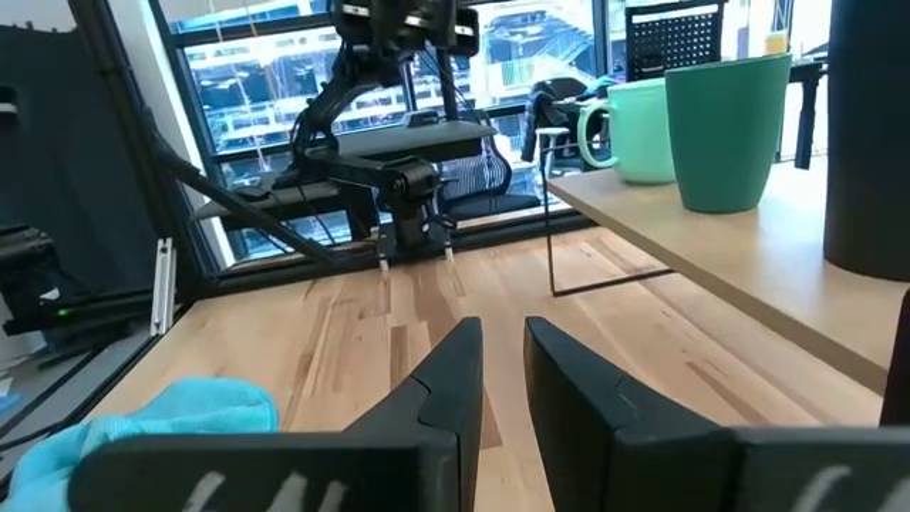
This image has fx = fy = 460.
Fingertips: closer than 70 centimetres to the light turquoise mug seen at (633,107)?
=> yes
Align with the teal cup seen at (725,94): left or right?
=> right
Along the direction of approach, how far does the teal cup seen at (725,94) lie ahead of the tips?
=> 227 millimetres
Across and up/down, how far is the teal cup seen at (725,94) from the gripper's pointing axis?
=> 164 millimetres to the right; 50 millimetres up
